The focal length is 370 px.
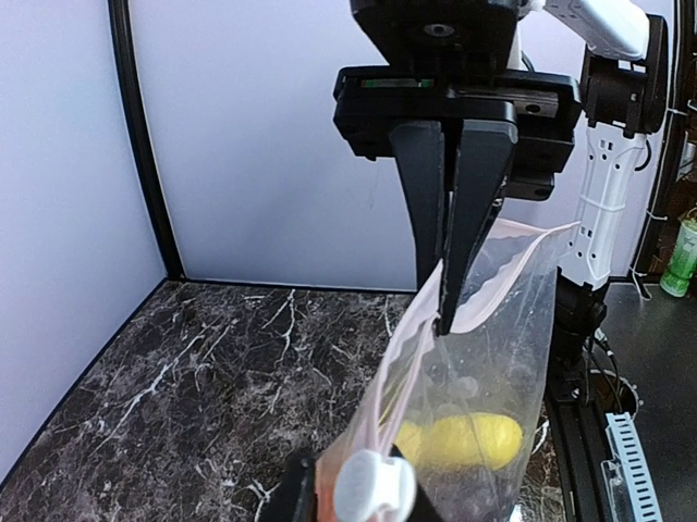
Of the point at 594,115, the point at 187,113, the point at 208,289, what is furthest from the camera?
the point at 208,289

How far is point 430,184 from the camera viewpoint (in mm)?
129

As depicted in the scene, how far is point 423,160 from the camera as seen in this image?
0.424 feet

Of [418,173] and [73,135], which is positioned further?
[73,135]

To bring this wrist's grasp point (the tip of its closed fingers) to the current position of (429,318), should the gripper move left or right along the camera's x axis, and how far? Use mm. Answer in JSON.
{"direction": "right", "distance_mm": 29}

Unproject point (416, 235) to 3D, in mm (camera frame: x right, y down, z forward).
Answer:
(28, -10, 132)

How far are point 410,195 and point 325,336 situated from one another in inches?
18.48

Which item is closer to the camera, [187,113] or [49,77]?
[49,77]

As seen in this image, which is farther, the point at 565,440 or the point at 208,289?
the point at 208,289

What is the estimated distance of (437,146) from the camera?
127 millimetres

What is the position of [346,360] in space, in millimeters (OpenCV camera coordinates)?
(11, 142, 532)

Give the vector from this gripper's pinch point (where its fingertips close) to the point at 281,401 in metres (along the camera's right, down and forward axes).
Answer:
(-0.079, 0.131, 0.378)

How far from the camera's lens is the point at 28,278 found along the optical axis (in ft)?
1.422

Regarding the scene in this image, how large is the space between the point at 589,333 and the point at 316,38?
1.948 feet

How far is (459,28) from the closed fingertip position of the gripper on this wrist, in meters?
0.114

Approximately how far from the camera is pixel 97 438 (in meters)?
0.405

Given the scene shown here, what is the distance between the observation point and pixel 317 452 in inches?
15.71

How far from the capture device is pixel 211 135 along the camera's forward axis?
2.119 feet

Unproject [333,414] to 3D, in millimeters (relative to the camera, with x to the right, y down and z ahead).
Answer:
(-7, 193, 448)

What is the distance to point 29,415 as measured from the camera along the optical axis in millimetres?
408

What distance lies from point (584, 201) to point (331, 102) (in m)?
0.415

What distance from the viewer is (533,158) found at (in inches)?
5.70

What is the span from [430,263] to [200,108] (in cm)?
63.8

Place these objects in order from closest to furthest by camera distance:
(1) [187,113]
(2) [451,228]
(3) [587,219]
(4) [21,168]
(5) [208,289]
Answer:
(2) [451,228] → (3) [587,219] → (4) [21,168] → (1) [187,113] → (5) [208,289]

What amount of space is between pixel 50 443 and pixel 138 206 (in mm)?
490

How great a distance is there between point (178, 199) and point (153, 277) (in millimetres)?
180

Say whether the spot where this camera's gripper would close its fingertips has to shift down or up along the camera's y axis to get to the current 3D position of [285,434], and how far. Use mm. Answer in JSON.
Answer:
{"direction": "down", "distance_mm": 158}
